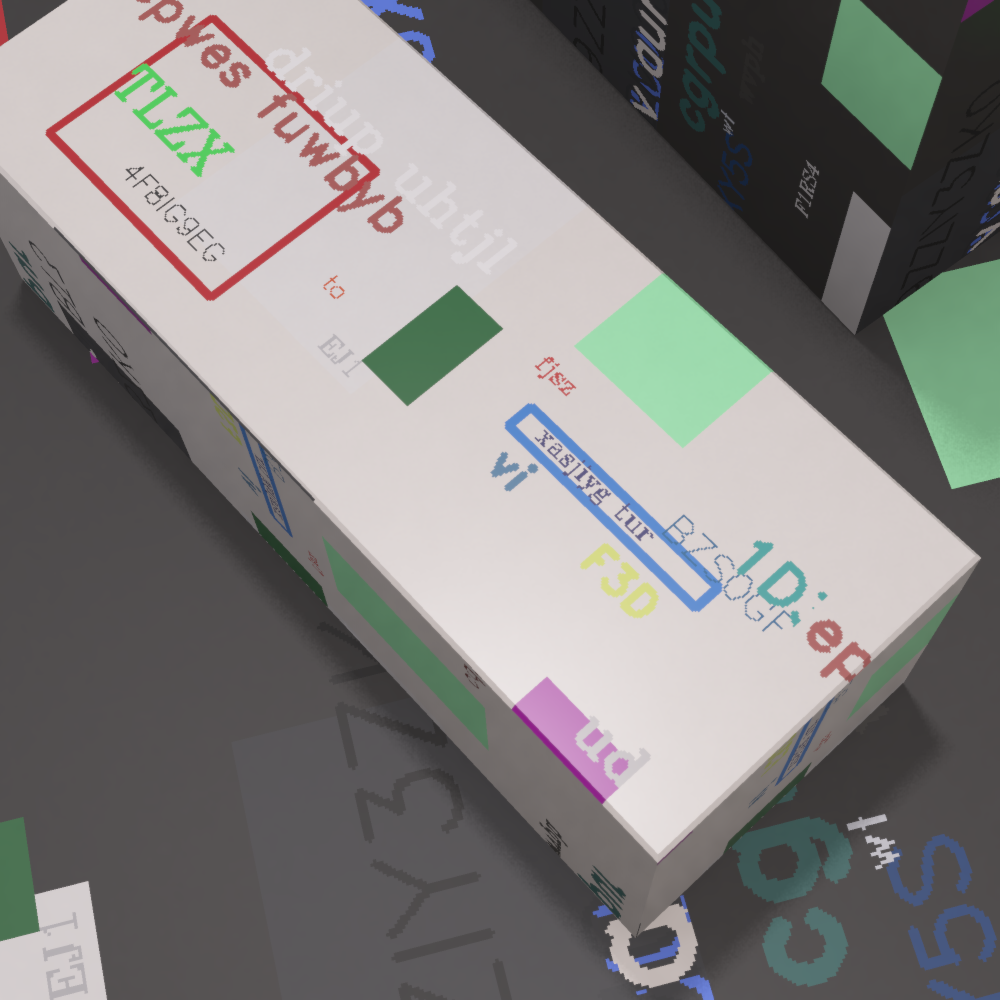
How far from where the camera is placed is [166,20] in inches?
12.88

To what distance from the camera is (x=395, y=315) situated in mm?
301

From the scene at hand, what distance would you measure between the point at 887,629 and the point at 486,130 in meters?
0.12

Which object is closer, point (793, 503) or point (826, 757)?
point (793, 503)

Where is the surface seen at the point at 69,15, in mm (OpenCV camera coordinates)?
(-81, -91, 328)

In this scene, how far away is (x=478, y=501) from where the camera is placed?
0.29 m

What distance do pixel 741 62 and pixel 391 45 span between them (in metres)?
0.07

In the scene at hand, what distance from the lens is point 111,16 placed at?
0.33 meters

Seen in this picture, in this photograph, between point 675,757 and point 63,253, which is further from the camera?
point 63,253

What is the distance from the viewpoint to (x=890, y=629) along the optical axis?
0.28 metres

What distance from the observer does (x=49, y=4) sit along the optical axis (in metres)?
0.41

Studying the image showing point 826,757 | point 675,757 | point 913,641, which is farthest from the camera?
point 826,757

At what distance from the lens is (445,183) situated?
0.31 metres

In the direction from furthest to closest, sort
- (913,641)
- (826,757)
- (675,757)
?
(826,757)
(913,641)
(675,757)

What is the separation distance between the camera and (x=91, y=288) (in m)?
0.32

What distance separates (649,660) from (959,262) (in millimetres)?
150

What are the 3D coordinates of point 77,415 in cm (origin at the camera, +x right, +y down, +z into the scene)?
(-8.9, -1.8, 36.8)

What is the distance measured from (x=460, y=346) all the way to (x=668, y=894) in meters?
0.10

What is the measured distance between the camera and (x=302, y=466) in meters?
0.29

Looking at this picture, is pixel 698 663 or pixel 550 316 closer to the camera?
pixel 698 663

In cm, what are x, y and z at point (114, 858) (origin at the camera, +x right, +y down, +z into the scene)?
(-7.3, 6.8, 33.0)

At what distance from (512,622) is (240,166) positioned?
10.0 centimetres

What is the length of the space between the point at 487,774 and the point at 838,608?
0.09m
